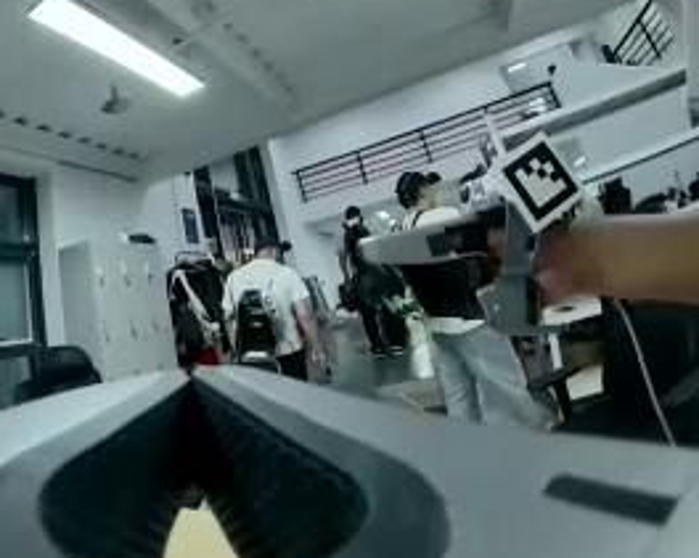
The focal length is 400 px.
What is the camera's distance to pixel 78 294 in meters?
2.63

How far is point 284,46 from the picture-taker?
2.60m

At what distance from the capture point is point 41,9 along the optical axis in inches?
39.86

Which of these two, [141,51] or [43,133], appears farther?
[43,133]

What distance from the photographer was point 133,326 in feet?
9.77

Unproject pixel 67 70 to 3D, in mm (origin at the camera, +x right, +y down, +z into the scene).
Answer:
(-1795, -1345, 1907)

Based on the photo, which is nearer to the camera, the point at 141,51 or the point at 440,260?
the point at 440,260

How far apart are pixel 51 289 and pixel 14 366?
71.2 centimetres

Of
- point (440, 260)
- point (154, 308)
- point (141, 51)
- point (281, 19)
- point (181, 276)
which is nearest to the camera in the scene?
point (440, 260)

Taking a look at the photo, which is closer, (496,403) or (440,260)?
(440,260)

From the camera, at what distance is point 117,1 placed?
1534 millimetres

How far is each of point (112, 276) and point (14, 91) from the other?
1649mm

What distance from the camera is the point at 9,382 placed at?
2.43 metres

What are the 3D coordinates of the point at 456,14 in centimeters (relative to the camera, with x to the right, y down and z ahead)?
(102.8, -206.8, 296.1)

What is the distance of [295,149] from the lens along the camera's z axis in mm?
5440

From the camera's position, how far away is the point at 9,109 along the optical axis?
6.686 ft

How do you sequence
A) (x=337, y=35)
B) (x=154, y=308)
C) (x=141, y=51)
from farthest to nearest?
(x=154, y=308) > (x=337, y=35) > (x=141, y=51)

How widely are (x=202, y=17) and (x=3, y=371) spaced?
9.956 feet

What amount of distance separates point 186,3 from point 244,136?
6.278 feet

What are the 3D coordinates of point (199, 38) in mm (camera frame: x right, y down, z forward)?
(-793, -1389, 1908)

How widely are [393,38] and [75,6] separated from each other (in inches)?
102.41

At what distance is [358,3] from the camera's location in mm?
2398

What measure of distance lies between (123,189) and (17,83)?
5.992ft
